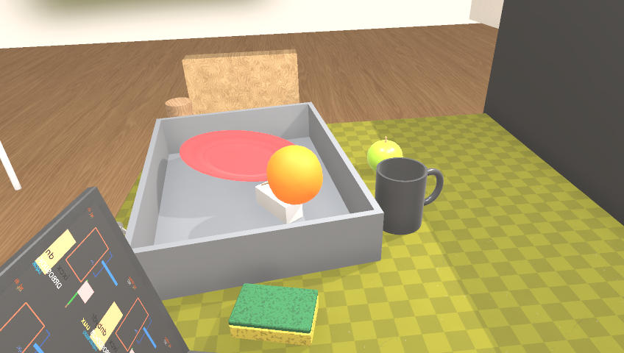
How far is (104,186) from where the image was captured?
195.4 centimetres

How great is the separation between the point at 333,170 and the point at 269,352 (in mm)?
335

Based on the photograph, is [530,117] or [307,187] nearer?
[307,187]

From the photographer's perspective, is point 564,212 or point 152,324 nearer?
point 152,324

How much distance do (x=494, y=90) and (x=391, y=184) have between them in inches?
19.86

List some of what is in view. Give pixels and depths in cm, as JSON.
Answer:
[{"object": "sponge", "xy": [274, 314], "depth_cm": 43.1}, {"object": "mug", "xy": [404, 194], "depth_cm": 54.4}, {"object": "block", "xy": [277, 205], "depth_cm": 60.3}, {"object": "plate", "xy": [232, 154], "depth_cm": 71.9}]

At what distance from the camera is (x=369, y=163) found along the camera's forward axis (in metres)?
0.714

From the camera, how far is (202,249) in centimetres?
46.5

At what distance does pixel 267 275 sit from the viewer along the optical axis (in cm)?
50.4

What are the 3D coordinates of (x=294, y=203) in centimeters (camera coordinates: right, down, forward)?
(-2.4, 3.7, 56.4)

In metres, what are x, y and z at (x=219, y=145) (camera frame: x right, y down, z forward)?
(-0.165, -0.056, 0.741)

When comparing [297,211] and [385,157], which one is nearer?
[297,211]

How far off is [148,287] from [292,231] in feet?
0.558

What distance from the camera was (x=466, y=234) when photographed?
1.880 feet

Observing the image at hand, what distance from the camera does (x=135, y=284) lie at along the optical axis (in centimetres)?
35.0

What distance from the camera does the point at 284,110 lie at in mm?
822

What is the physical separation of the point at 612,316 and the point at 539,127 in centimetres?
40.1

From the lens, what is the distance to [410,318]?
452mm
